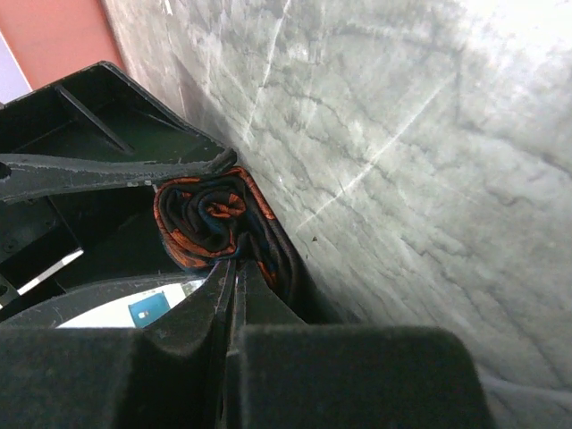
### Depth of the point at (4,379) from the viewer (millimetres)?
29 millimetres

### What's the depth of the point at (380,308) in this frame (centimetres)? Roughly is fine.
9 centimetres

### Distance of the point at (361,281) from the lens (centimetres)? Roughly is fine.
9 centimetres

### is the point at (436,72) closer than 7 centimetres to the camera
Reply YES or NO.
YES

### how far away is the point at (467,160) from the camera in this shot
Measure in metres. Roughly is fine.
0.05 metres

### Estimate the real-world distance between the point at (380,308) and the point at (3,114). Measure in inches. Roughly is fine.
6 inches

